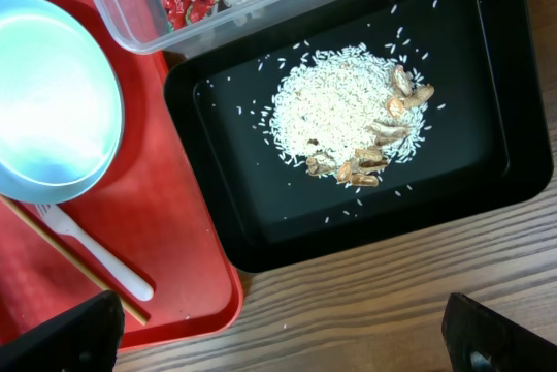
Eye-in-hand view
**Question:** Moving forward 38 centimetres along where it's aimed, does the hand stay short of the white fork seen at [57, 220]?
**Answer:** no

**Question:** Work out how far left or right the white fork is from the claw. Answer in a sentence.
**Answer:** Seen from the wrist camera, the white fork is offset from the fingertips by 23.1 centimetres to the left.

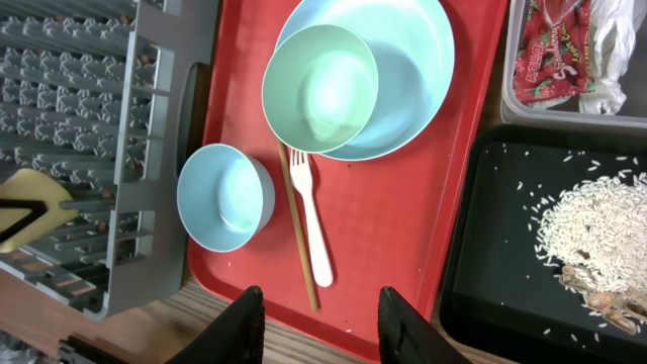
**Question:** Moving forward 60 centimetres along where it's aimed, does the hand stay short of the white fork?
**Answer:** no

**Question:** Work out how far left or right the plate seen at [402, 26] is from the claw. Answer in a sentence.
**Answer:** Seen from the wrist camera, the plate seen at [402, 26] is offset from the fingertips by 7.8 centimetres to the right.

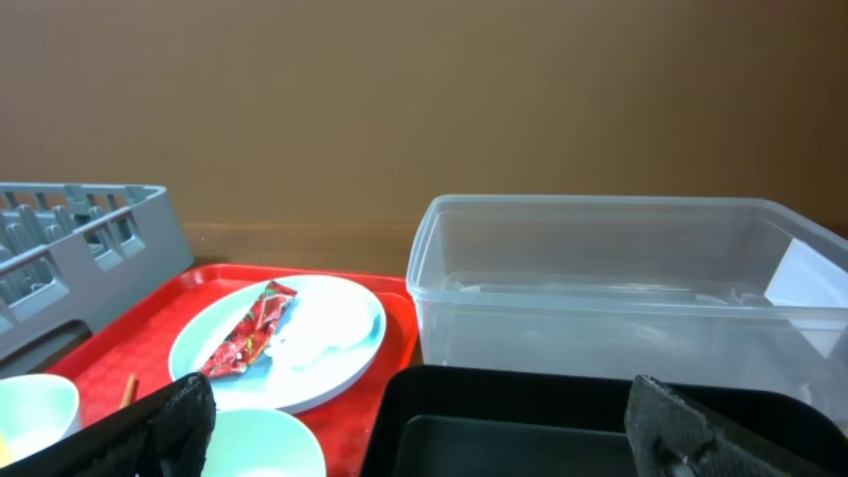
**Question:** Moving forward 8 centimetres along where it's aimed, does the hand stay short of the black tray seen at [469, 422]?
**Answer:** yes

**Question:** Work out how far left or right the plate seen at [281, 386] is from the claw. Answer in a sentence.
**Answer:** Seen from the wrist camera, the plate seen at [281, 386] is offset from the fingertips by 11.2 centimetres to the left.

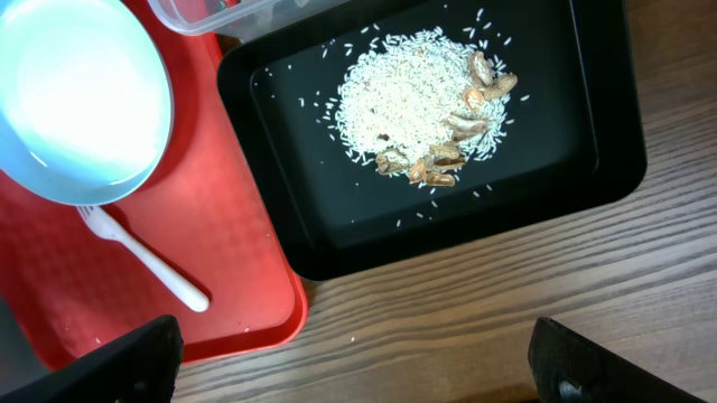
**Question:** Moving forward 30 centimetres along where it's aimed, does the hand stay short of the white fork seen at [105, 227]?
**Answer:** no

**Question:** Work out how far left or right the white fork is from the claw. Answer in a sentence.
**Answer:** Seen from the wrist camera, the white fork is offset from the fingertips by 23.1 centimetres to the left.

